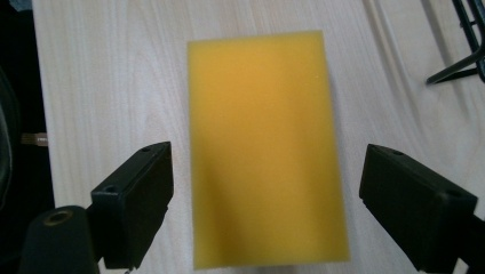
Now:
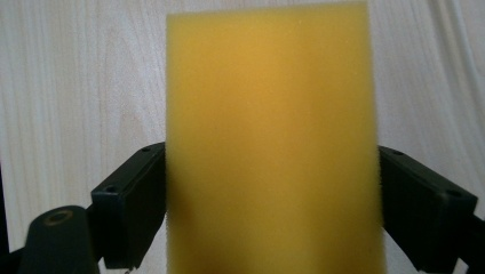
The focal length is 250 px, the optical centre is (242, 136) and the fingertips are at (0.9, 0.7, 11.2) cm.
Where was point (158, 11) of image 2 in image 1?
[174, 39]
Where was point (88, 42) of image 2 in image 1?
[120, 62]
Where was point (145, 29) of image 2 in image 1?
[164, 52]
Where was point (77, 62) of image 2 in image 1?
[111, 76]
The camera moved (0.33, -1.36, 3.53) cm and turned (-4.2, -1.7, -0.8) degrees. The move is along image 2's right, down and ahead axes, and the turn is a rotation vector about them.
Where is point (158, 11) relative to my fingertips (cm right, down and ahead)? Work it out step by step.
Match in image 1: (174, 39)
Lens distortion: small
Without the rotation = (174, 39) rotated by (4.2, 1.7, 0.8) degrees = (181, 17)
Disparity in x = 181 - 158 = 23 px
Pixels from centre = 181 - 242 = -61 px
Depth = (focal length · move right - pixels from centre · move ahead) / disparity = (250 · 0.33 - (-61) · 3.53) / 23 = (82.5 - (-215.33)) / 23 = 297.83 / 23 = 12.9 cm
Right of the camera = (x - centre x) · depth / focal length = (158 - 242) · 12.9 / 250 = -4.3 cm
Down from the camera = (y - centre y) · depth / focal length = (11 - 136) · 12.9 / 250 = -6.5 cm
Offset = (right, down, depth) - fingertips = (-4.3, -6.5, 12.9) - (0.9, 0.7, 11.2) = (-5.2, -7.2, 1.7) cm
Would the fingertips close on that exact spot? no
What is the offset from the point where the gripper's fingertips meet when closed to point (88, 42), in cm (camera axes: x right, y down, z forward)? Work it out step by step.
Match in image 1: (120, 62)
Lens distortion: small
Without the rotation = (120, 62) rotated by (4.2, 1.7, 0.8) degrees = (127, 41)
Disparity in x = 127 - 88 = 39 px
Pixels from centre = 127 - 242 = -115 px
Depth = (focal length · move right - pixels from centre · move ahead) / disparity = (250 · 0.33 - (-115) · 3.53) / 39 = (82.5 - (-405.95)) / 39 = 488.45 / 39 = 12.5 cm
Right of the camera = (x - centre x) · depth / focal length = (88 - 242) · 12.5 / 250 = -7.7 cm
Down from the camera = (y - centre y) · depth / focal length = (42 - 136) · 12.5 / 250 = -4.7 cm
Offset = (right, down, depth) - fingertips = (-7.7, -4.7, 12.5) - (0.9, 0.7, 11.2) = (-8.6, -5.4, 1.3) cm
Would the fingertips close on that exact spot? no
